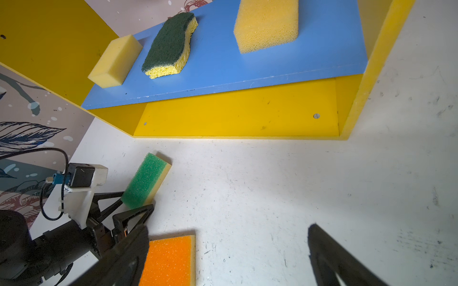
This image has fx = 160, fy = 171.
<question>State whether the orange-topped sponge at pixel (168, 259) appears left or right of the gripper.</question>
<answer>left</answer>
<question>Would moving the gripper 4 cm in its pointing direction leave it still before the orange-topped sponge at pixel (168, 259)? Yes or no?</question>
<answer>yes</answer>
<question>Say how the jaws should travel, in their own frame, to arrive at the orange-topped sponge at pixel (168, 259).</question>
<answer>9.6 cm left / 19.4 cm down / 9.1 cm forward</answer>
